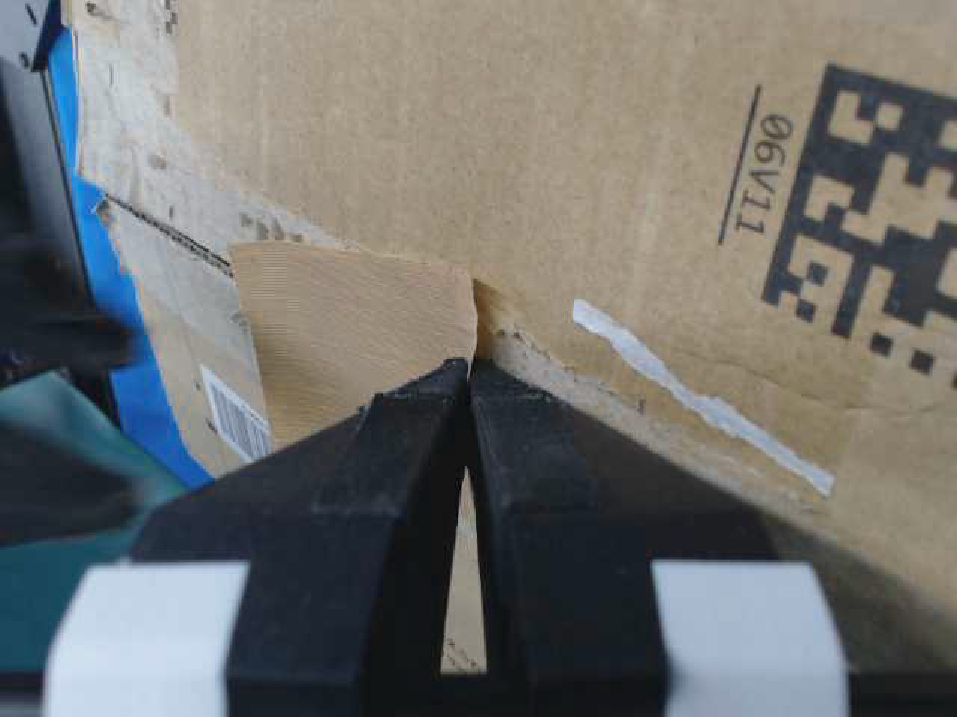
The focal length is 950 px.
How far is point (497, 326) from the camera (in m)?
0.14
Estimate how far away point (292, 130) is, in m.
0.14
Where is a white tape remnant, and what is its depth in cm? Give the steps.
Pixel: (736, 424)
Opposite edges: (572, 308), (830, 493)
Apparent span = sqrt((830 - 572)**2 + (493 - 308)**2) = 317 px
True span ~ 3.4 cm
Distance from the camera = focal length * true span / apparent span = 950 * 3.4 / 317 = 10.2 cm
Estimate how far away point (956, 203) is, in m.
0.07
